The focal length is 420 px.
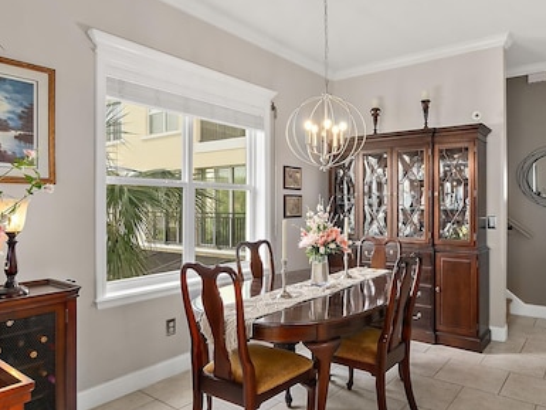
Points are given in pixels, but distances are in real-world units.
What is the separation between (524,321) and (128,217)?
13.7 feet

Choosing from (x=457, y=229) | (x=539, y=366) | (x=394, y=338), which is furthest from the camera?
(x=457, y=229)

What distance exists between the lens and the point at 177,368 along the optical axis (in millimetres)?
3354

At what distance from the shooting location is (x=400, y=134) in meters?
4.05

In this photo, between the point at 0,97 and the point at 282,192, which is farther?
the point at 282,192

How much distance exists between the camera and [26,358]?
2.26m

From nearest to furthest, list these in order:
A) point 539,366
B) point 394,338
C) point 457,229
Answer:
point 394,338 → point 539,366 → point 457,229

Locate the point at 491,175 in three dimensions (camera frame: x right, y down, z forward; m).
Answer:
(2.12, -0.29, 3.79)

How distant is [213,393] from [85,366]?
116 cm

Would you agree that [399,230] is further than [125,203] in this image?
Yes

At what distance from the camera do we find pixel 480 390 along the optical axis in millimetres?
2764

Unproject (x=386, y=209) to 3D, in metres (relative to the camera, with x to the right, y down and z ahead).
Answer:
(1.17, 0.04, 4.15)

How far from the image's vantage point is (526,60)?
4237 millimetres

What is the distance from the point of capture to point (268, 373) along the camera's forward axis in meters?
2.07

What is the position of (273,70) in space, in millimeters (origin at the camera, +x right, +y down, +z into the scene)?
(24, -1333, 4207)

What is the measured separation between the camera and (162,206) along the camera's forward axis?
11.4 ft

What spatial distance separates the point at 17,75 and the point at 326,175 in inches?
119

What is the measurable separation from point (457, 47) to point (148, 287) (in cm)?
358

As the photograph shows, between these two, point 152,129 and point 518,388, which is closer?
point 518,388

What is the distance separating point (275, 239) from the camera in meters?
4.19

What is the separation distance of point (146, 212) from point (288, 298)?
1.55 m

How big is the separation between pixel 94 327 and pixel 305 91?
10.2 feet

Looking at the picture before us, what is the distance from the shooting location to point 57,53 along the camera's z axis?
2745 millimetres
